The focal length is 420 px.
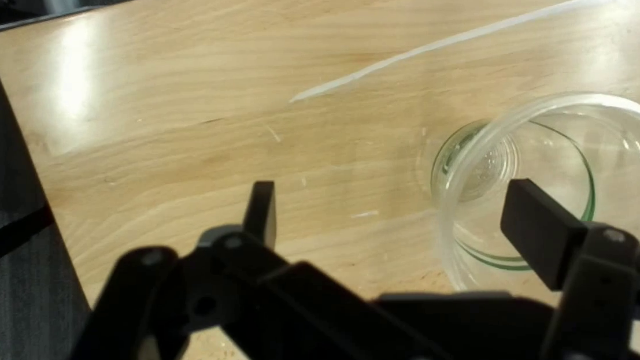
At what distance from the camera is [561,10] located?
0.248 m

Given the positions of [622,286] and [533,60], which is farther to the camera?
[533,60]

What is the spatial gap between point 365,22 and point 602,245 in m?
0.182

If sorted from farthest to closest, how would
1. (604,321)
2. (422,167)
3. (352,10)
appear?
(422,167) > (352,10) > (604,321)

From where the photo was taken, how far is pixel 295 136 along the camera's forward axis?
264 millimetres

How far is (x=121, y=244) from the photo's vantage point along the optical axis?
0.279 m

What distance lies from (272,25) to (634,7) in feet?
0.698

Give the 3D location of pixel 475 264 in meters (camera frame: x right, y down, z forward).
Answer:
(0.104, 0.057, 0.284)

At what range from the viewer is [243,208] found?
27.4cm

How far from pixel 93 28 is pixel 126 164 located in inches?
3.20

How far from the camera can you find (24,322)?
131.9cm

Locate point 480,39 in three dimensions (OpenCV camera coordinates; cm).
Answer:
(9.5, -8.3, 25.1)

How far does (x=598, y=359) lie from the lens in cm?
6.8

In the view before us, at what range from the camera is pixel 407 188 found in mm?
272

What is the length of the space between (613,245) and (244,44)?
0.686 ft

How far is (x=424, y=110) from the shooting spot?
26.0cm

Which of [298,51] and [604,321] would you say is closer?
[604,321]
